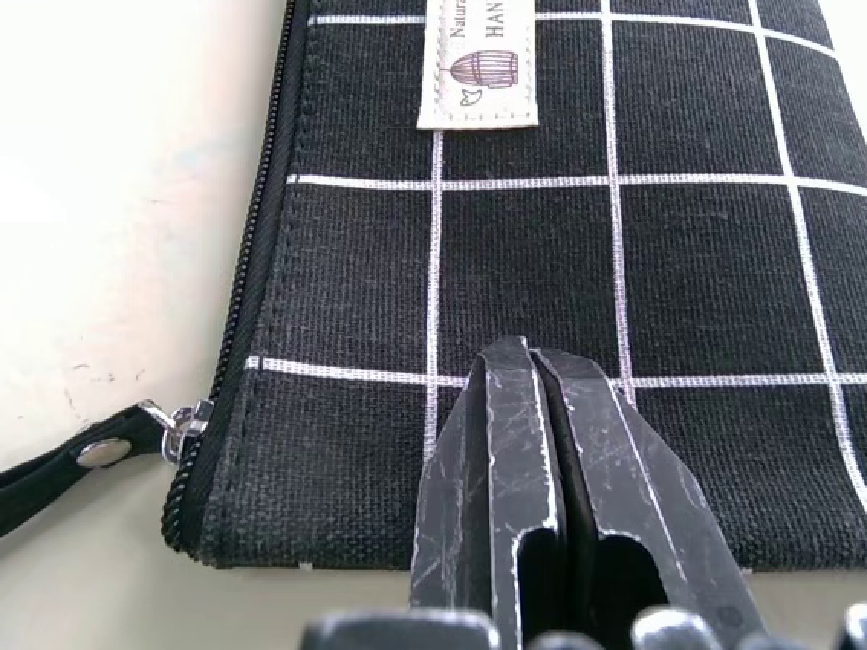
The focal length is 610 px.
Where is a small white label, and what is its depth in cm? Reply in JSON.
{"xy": [476, 45], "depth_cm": 13.6}
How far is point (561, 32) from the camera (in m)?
0.137
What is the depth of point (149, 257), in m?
0.132
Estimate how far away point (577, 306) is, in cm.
11.7
